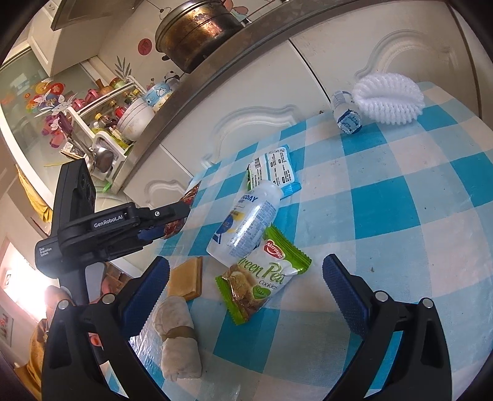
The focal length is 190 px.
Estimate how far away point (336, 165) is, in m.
0.198
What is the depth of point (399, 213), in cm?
11.4
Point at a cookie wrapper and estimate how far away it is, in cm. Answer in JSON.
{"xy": [262, 278], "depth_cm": 13.7}
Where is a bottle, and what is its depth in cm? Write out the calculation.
Location: (243, 221)
Edge pixels: (220, 262), (275, 184)
Span in pixels = √((275 − 220)² + (262 − 184)²) = 95 px
True span ≈ 10.1 cm
Depth = focal length × true span ÷ span in pixels = 190 × 10.1 ÷ 95 = 20.2 cm
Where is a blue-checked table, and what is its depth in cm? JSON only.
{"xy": [385, 191], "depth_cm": 13.5}
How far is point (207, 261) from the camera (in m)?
0.230
